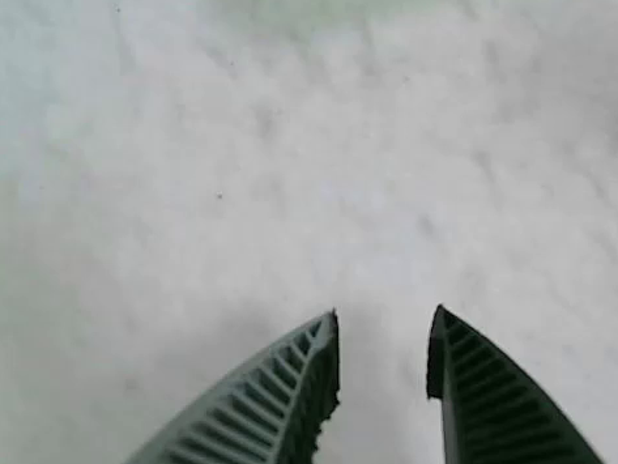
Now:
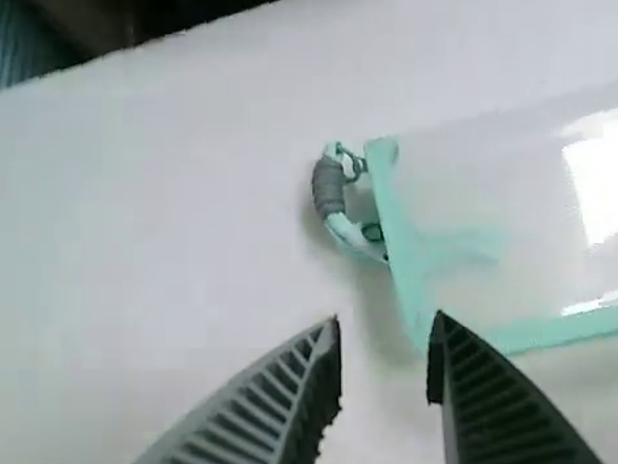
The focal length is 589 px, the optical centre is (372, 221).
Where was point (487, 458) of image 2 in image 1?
on the gripper
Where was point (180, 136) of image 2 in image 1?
out of view
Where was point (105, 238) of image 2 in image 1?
out of view
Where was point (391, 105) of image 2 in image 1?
out of view
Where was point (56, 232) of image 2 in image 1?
out of view
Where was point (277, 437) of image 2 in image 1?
on the gripper
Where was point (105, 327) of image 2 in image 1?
out of view
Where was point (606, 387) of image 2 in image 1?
out of view
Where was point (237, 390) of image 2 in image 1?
on the gripper
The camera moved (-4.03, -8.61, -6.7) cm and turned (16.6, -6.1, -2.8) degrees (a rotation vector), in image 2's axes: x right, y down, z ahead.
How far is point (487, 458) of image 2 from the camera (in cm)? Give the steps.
Match in image 1: it moves with the camera, so can't triangulate
Depth ~ 8.9 cm
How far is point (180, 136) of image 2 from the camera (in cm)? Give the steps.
Match in image 1: out of view, so can't triangulate
Depth ~ 37.1 cm
